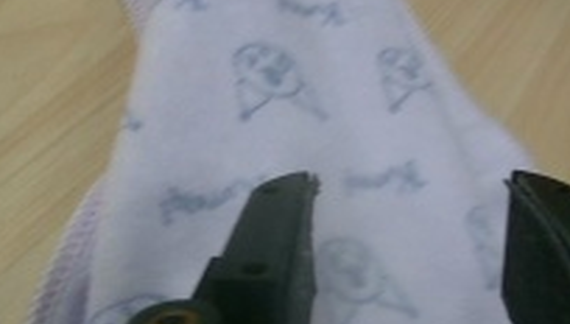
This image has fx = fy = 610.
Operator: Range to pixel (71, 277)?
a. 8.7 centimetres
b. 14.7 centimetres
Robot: b
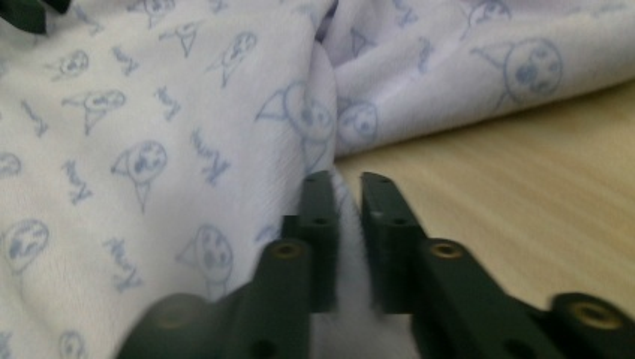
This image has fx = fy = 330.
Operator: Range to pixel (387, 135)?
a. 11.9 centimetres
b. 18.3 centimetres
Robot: a
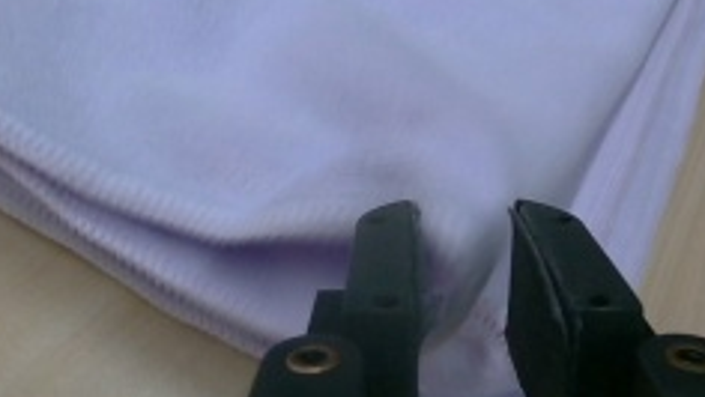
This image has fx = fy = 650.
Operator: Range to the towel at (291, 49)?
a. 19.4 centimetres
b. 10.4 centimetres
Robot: a
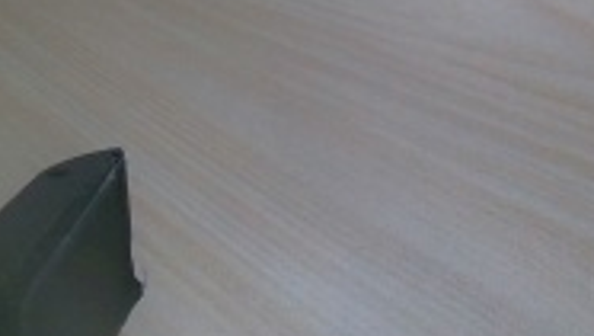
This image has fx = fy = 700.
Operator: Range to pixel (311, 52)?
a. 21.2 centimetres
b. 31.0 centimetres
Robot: a
